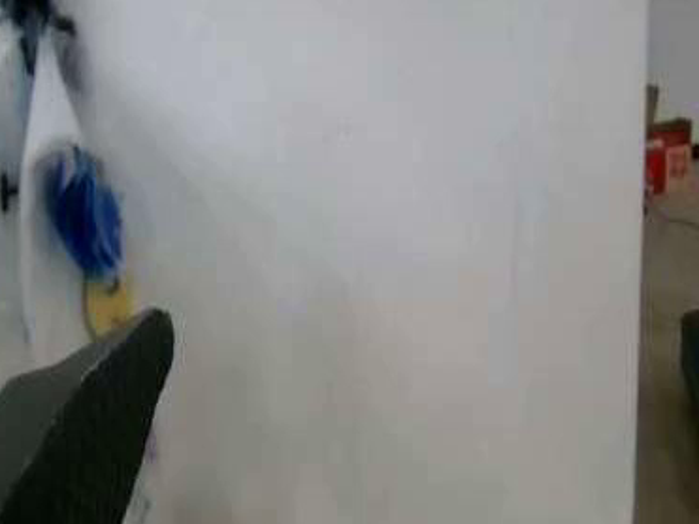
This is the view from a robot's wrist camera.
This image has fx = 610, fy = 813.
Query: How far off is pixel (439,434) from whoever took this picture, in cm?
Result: 60.0 centimetres
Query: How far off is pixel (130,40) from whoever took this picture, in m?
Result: 0.526 metres
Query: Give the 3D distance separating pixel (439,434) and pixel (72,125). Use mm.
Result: 384 millimetres
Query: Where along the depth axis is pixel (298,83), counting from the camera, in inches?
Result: 21.1 inches
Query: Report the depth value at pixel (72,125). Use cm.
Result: 45.2 centimetres
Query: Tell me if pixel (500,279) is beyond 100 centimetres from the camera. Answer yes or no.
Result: no
